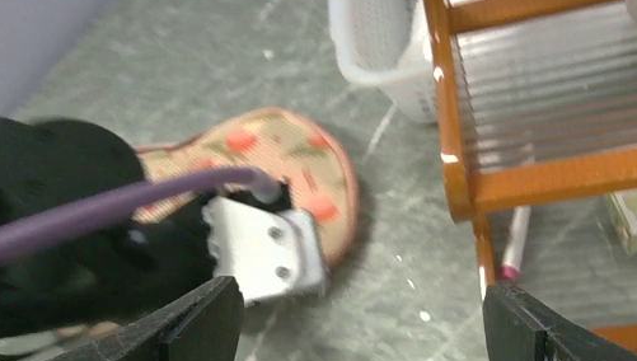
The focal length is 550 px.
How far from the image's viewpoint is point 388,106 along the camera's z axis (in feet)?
1.734

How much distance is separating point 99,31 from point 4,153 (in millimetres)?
627

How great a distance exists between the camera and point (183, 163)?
20.55 inches

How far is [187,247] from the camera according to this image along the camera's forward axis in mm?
275

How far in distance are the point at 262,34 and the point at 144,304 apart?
45.1 cm

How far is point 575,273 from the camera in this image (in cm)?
37.2

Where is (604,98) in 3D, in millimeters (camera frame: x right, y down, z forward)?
(148, -43, 273)

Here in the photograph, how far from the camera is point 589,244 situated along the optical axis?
1.245 feet

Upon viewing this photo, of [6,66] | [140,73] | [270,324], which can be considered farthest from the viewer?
[6,66]

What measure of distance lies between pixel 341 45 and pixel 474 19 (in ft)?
0.468

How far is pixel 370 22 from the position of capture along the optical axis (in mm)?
493

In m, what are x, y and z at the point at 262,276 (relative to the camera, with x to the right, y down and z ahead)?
(-0.027, 0.048, 0.274)

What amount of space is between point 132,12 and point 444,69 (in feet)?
2.034

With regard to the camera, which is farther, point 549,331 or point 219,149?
point 219,149

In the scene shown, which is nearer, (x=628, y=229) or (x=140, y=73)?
(x=628, y=229)

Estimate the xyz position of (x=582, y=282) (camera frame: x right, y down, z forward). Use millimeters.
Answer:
(187, 72, 367)

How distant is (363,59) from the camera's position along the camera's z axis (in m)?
0.443

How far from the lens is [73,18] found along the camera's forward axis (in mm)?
827

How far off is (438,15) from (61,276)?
0.218m

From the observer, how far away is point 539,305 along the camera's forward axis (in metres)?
0.111

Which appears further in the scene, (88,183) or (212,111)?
(212,111)

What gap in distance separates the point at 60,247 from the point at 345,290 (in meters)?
0.248

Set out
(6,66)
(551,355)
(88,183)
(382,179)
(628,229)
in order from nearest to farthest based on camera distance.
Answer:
(551,355), (88,183), (628,229), (382,179), (6,66)
